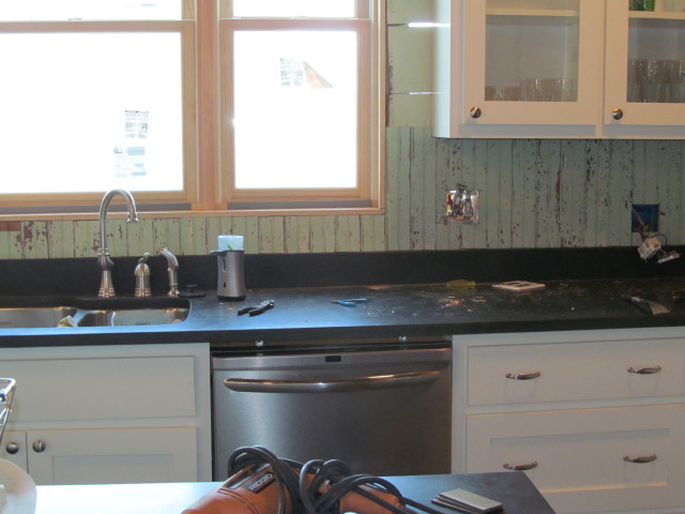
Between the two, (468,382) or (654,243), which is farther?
(654,243)

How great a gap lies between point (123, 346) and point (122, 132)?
3.33 feet

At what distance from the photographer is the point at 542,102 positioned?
275 centimetres

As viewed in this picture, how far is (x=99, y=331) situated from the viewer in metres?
2.29

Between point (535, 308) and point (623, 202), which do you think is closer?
point (535, 308)

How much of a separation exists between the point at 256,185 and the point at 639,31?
139cm

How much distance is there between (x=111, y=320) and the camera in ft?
9.32

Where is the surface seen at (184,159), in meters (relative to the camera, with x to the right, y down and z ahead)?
(-0.56, -0.35, 3.05)

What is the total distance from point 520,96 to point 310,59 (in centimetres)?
78

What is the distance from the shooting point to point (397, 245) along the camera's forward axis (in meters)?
3.09

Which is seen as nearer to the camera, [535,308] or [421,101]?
[535,308]

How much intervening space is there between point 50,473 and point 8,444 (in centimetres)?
14

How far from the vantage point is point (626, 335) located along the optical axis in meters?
2.47

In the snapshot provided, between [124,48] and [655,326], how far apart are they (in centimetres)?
198

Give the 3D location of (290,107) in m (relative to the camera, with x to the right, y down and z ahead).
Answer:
(-0.19, -0.53, 3.08)

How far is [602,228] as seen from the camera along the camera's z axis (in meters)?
3.17

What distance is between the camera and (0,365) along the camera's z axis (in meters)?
2.28

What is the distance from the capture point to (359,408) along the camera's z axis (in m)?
2.34

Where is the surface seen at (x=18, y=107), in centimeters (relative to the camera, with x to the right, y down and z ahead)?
(-113, -52, 301)

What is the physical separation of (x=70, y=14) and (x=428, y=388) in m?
1.81

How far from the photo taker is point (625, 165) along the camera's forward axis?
3.16m
